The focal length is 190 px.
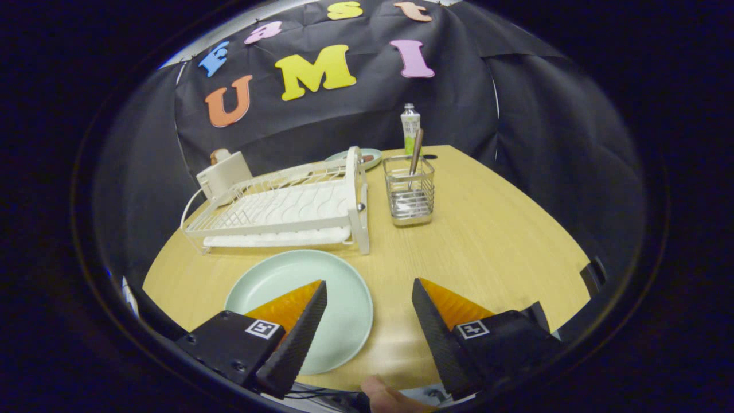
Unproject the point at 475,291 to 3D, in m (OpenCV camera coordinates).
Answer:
(0.122, 0.109, 0.173)

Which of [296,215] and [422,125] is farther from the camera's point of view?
[422,125]

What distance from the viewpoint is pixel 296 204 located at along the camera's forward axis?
0.420 m

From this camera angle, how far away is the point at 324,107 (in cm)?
64.9

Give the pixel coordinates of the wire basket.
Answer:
(408, 193)

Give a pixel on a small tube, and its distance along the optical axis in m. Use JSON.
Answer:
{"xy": [410, 127], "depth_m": 0.481}

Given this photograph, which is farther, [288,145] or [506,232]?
[288,145]

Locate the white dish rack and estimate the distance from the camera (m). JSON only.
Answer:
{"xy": [287, 206], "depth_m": 0.417}

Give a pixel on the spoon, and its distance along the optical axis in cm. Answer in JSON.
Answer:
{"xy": [416, 150], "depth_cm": 29.3}

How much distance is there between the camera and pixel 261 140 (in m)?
0.692

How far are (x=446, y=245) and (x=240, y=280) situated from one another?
1.025ft

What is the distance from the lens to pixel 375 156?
0.625 meters

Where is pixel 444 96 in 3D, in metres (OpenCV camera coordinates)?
(0.329, -0.602, 0.634)

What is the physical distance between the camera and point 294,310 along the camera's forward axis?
92 millimetres

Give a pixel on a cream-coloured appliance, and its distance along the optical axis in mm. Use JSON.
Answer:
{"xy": [222, 173], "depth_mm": 456}

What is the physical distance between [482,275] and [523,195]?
29.1cm

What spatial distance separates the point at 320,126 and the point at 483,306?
847mm

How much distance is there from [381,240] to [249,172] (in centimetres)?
66.6

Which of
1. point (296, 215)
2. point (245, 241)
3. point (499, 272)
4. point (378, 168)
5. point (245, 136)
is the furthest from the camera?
point (245, 136)

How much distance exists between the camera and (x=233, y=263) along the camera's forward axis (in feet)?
0.846

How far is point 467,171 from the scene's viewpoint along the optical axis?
48.0cm

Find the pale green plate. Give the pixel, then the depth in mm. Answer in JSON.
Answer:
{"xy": [344, 287], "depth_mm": 210}

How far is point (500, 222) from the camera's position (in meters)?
0.268
